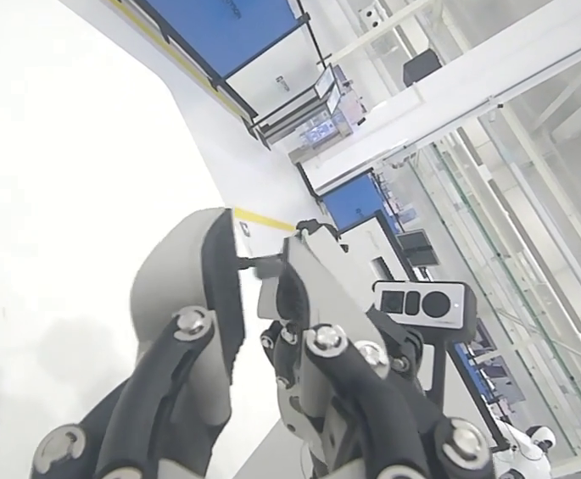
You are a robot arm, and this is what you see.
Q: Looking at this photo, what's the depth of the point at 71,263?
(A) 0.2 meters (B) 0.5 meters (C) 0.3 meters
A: C
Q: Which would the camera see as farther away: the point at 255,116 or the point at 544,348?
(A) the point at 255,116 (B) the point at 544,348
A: B
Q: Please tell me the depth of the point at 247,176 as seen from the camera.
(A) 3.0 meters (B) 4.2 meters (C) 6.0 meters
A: A
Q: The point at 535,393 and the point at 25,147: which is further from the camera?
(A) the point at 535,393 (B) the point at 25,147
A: A
